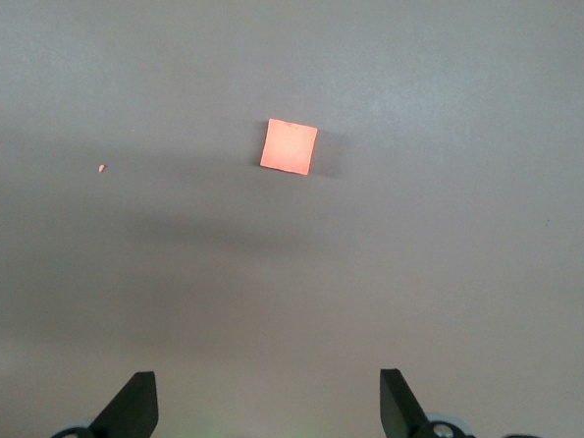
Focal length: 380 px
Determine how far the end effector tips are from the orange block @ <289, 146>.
Estimated at 36.8 centimetres.
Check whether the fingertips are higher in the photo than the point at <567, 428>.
Yes.
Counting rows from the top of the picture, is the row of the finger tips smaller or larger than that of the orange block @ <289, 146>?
The row number is larger for the finger tips.
